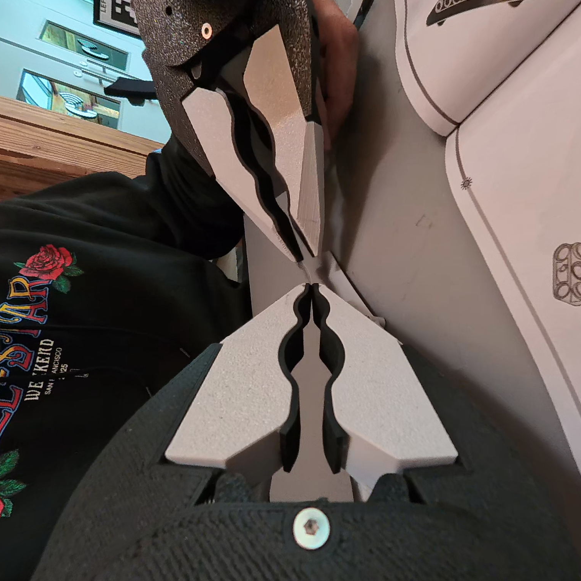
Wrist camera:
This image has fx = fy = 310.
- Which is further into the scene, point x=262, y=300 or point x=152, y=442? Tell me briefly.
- point x=262, y=300
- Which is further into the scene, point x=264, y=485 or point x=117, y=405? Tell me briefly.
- point x=117, y=405
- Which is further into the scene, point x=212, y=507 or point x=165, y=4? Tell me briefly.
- point x=165, y=4
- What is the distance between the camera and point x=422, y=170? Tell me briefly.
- Maybe 142 millimeters.
